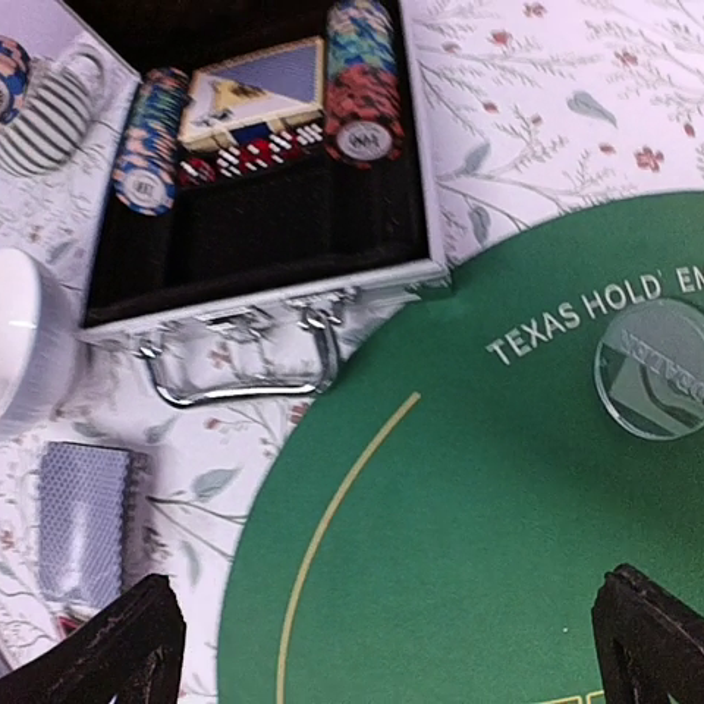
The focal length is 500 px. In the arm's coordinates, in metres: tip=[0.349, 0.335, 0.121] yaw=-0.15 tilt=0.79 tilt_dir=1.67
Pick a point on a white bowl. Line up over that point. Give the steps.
White bowl: at (9, 355)
Where the gripper would land: (453, 554)
Gap right in the image ≈ -0.286 m
Gap up in the image ≈ 0.108 m
Image right, in the arm's axes = (cos(yaw), sin(yaw)) = (cos(-0.15), sin(-0.15)) = (0.989, -0.149)
Image up, in the arm's axes = (-sin(yaw), cos(yaw)) = (0.149, 0.989)
Move = gap right · image right + gap up · image up = -0.286 · (0.989, -0.149) + 0.108 · (0.149, 0.989) = (-0.267, 0.149) m
Goal = tip + move = (0.349, 0.335) + (-0.267, 0.149) = (0.082, 0.484) m
Distance to move = √((-0.267)² + 0.149²) = 0.306 m
Lined up before the move (within 0.02 m)? 0.306 ≥ 0.02, so no
